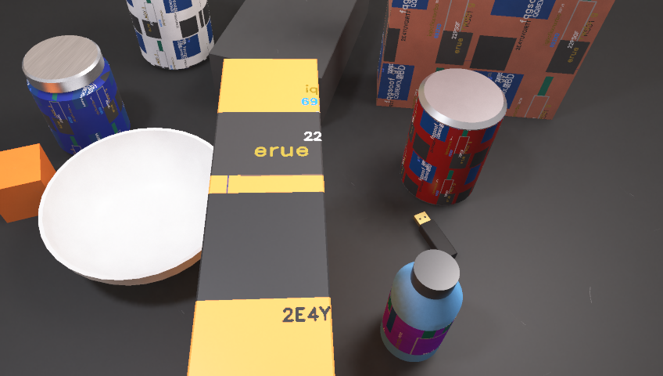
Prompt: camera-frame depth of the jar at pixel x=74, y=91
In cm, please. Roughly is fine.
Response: ~45 centimetres.

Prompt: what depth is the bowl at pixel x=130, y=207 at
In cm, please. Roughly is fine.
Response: ~47 centimetres.

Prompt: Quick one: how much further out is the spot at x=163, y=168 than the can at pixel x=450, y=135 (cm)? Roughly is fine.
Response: ~7 centimetres.

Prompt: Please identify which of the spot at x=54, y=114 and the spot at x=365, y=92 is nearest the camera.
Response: The spot at x=54, y=114.

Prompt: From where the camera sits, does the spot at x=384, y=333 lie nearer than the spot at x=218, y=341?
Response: No.

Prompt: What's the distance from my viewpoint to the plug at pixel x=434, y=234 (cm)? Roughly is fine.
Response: ~46 centimetres.

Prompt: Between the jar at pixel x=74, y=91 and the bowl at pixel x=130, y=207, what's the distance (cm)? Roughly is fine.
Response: ~11 centimetres.

